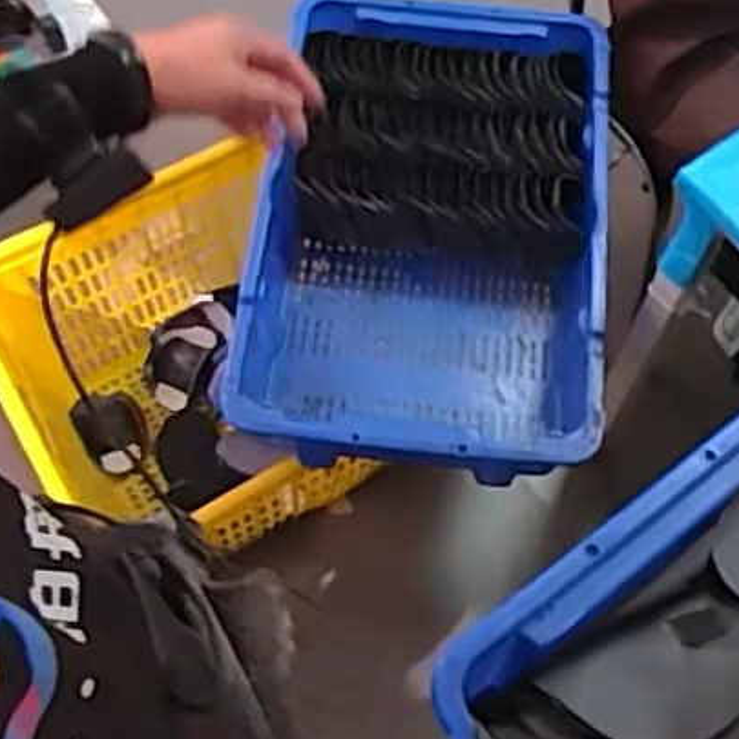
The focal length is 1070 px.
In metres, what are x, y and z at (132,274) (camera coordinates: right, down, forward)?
(-0.378, -0.152, 1.702)

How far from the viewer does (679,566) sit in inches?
31.19

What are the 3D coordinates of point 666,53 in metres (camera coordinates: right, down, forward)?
(0.406, -0.431, 1.433)

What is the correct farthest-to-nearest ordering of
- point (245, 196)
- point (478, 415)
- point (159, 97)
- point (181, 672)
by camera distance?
point (245, 196)
point (478, 415)
point (159, 97)
point (181, 672)

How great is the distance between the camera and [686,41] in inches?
55.73

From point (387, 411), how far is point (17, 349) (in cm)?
58.8

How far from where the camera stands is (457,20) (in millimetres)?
1455

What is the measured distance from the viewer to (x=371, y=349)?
1415 mm

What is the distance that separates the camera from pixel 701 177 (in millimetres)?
1107

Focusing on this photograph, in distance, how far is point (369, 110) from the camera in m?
1.400

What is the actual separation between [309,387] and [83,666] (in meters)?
0.942

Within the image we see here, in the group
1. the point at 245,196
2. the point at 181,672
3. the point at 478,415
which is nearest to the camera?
the point at 181,672

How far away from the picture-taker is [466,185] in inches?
53.46

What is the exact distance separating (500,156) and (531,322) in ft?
0.732

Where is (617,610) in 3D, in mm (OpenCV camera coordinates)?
(181, 175, 784)

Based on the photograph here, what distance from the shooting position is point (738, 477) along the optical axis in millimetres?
792

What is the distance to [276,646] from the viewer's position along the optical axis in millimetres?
736

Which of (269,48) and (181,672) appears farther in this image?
(269,48)

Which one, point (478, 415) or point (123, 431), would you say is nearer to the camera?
point (478, 415)

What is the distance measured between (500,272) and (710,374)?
0.461 meters

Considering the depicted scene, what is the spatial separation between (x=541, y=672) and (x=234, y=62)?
47.4 cm

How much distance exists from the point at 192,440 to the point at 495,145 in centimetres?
71.4

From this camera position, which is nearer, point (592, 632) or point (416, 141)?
point (592, 632)
